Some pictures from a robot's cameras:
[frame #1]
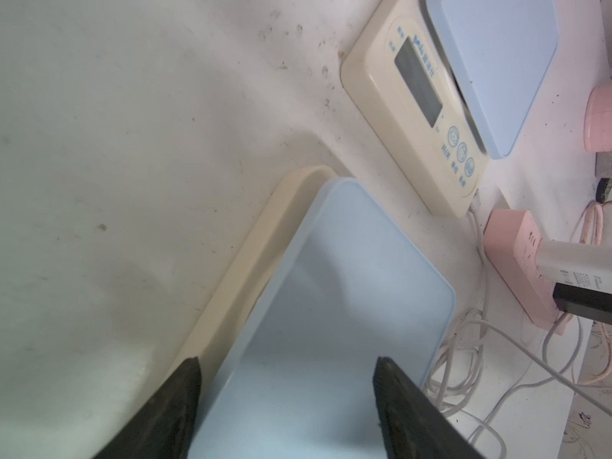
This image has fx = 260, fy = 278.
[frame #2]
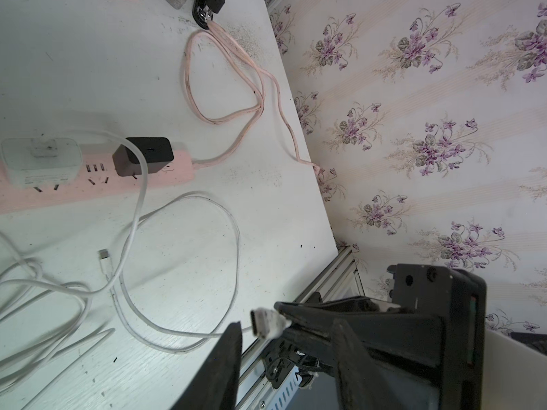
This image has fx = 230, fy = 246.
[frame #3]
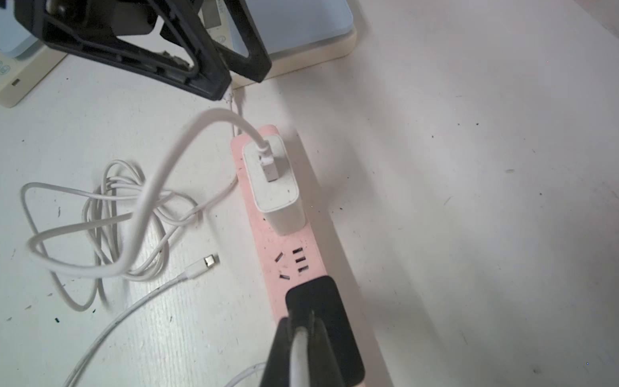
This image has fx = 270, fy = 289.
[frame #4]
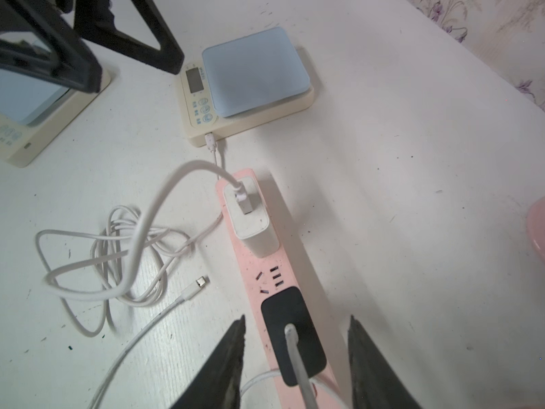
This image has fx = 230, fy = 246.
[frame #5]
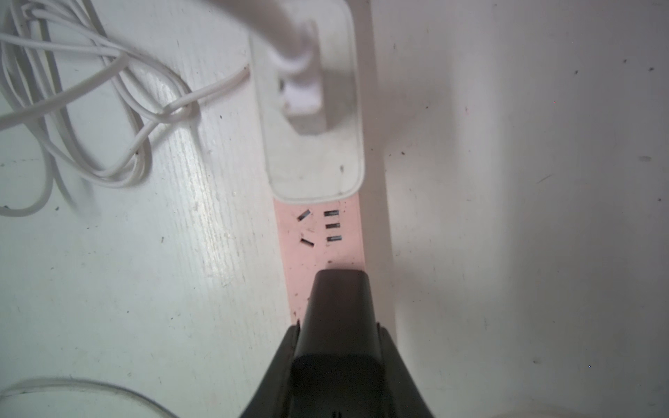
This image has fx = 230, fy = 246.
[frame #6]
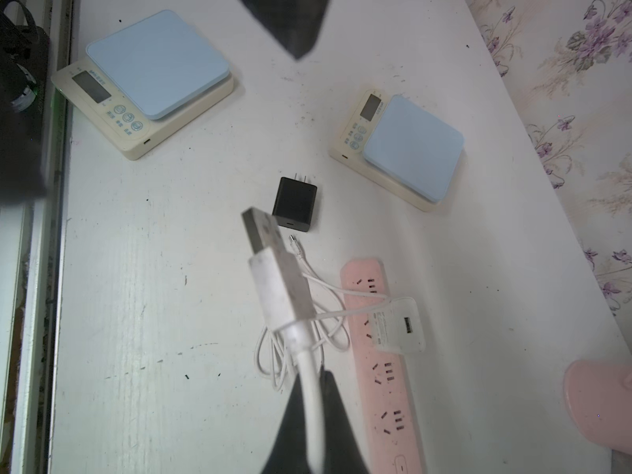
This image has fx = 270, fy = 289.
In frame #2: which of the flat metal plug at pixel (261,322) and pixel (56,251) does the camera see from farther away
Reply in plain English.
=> Pixel (56,251).
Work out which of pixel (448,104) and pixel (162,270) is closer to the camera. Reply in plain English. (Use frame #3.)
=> Pixel (162,270), I think.
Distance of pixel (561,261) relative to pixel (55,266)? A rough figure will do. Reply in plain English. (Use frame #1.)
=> Just about 14 in.
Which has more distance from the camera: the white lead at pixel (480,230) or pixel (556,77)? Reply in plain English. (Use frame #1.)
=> Probably pixel (556,77).
